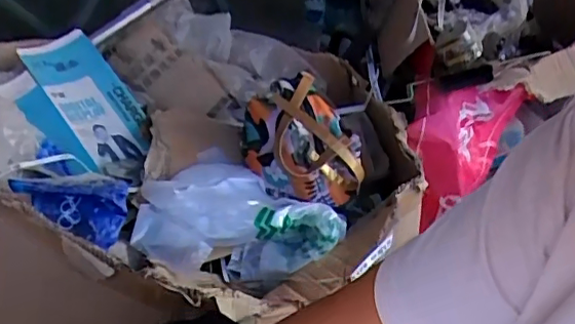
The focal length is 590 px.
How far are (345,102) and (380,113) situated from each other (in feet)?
0.261

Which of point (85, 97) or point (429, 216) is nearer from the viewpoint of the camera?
point (85, 97)

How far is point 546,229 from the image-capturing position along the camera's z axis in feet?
0.871

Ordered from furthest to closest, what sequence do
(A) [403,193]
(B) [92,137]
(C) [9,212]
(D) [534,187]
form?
(B) [92,137]
(A) [403,193]
(C) [9,212]
(D) [534,187]

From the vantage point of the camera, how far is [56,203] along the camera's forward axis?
0.727 m

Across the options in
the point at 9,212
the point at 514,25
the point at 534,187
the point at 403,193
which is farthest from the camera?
the point at 514,25

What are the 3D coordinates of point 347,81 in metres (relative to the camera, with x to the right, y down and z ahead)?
(0.108, -0.145, 1.065)

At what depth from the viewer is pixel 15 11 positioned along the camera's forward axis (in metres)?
1.463

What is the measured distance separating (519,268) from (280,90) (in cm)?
62.6

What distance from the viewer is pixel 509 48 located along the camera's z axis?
1.081 metres

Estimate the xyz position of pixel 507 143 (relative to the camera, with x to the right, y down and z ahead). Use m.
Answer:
(0.426, -0.037, 1.150)

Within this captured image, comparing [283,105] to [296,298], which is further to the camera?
[283,105]

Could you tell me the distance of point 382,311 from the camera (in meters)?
0.322

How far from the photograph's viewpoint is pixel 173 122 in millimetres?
1006

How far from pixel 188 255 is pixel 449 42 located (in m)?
0.510

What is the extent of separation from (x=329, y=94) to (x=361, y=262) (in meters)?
0.398

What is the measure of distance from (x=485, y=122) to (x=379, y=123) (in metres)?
0.204

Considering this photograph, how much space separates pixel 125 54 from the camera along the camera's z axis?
1091 millimetres

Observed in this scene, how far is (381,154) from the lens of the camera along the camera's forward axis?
3.246 feet

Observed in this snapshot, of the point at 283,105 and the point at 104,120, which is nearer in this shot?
the point at 283,105

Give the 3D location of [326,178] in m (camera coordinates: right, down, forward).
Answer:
(0.056, 0.025, 0.864)

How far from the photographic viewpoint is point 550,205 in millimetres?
266

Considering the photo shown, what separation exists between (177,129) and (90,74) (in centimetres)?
16.6
